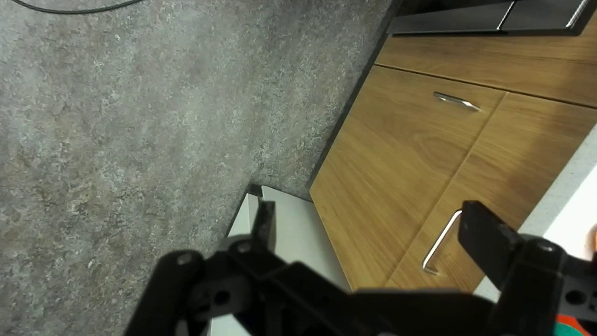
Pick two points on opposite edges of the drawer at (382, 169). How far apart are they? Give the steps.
Physical size: about 45.4 cm
Edge pixels: (334, 247), (440, 78)
Size in the image = sqrt((440 - 334)^2 + (247 - 78)^2) = 199 px
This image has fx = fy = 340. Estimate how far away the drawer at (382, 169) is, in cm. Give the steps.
Distance = focal length * physical size / size in the image = 340 * 45.4 / 199 = 77.6 cm
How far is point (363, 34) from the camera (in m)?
1.138
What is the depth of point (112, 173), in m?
1.193
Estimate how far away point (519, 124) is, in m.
0.467
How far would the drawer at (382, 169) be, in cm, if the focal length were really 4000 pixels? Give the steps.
Distance = focal length * physical size / size in the image = 4000 * 45.4 / 199 = 912.6 cm
